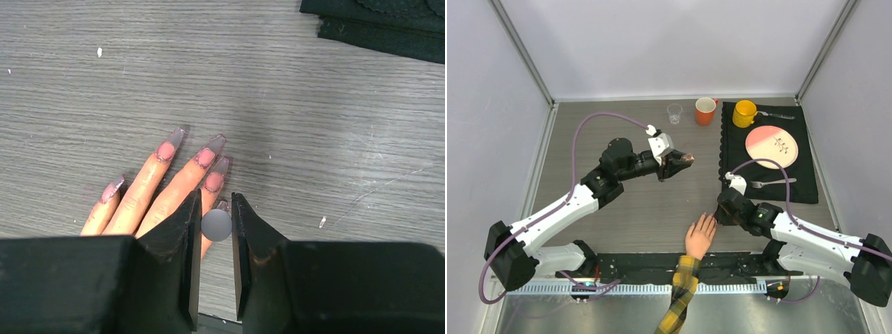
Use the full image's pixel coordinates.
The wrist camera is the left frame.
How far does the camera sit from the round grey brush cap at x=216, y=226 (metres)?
Approximately 0.116 m.
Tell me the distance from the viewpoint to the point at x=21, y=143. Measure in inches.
Estimated at 8.5 in.
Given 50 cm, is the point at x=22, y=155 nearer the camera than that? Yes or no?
Yes
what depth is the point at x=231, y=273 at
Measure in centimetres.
Approximately 20.0 cm.
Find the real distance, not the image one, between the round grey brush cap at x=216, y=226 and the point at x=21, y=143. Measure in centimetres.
approx 19.3 cm
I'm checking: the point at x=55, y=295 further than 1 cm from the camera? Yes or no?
Yes
